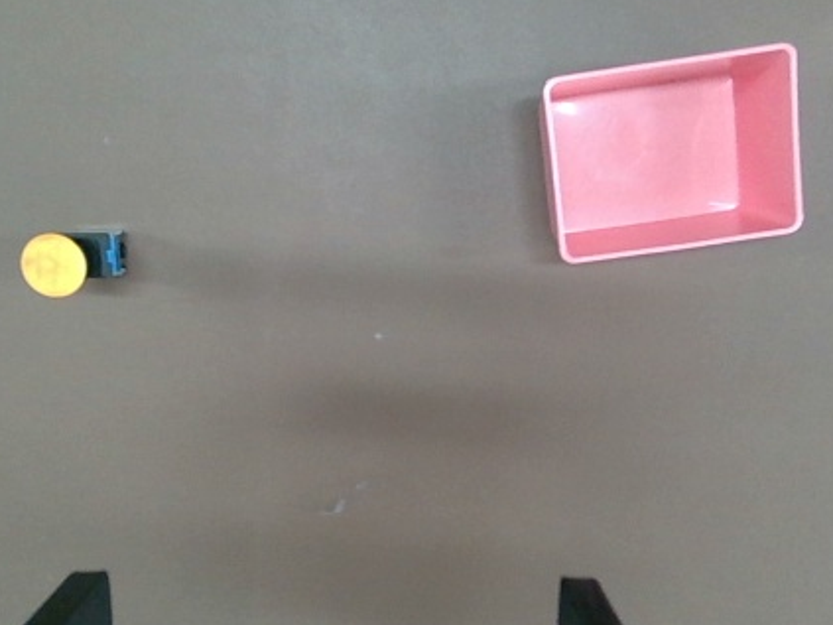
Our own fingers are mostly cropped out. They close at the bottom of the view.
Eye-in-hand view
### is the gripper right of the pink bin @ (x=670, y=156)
No.

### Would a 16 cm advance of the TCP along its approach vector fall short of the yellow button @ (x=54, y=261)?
Yes.

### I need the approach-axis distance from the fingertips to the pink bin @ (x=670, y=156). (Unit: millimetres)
Roughly 364 mm.

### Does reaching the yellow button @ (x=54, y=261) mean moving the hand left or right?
Left.

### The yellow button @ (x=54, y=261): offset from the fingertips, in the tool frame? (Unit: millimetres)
191 mm to the left, 60 mm up and 305 mm forward.

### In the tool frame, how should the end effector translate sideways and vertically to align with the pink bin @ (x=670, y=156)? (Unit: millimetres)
201 mm to the right and 127 mm up.

